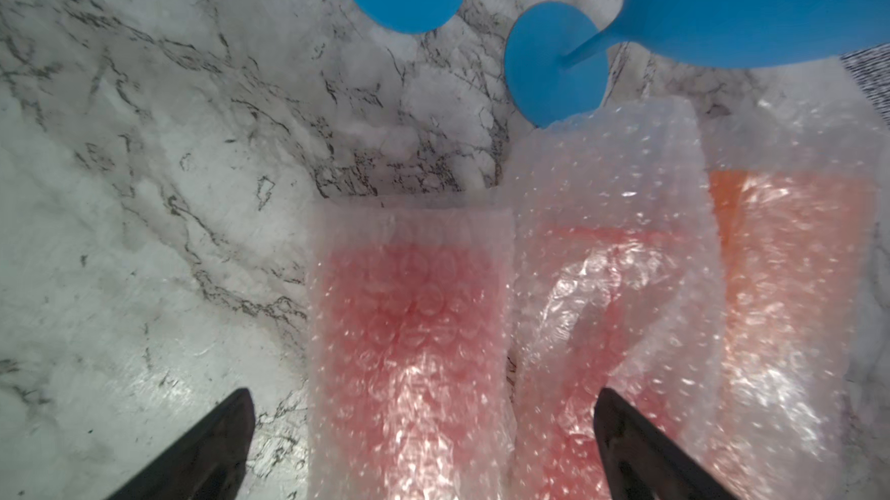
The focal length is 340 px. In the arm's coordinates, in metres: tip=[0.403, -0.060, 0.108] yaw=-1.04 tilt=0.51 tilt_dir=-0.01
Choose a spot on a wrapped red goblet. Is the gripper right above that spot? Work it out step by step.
Wrapped red goblet: pixel (408, 323)
Where the gripper would land: (401, 375)
Error right in the picture ≈ 0.002 m
Error up in the picture ≈ 0.016 m
Picture right, in the arm's axes = (cos(yaw), sin(yaw)) = (cos(-1.04), sin(-1.04)) = (0.506, -0.862)
Picture up, in the arm's axes = (-sin(yaw), cos(yaw)) = (0.862, 0.506)
Move = error right × picture right + error up × picture up = 0.002 × (0.506, -0.862) + 0.016 × (0.862, 0.506) = (0.015, 0.006) m
New position = tip + move = (0.403, -0.060) + (0.015, 0.006) = (0.418, -0.054) m
Distance to move = √(0.015² + 0.006²) = 0.016 m
Lined up (within 0.02 m)? 0.016 < 0.02, so yes
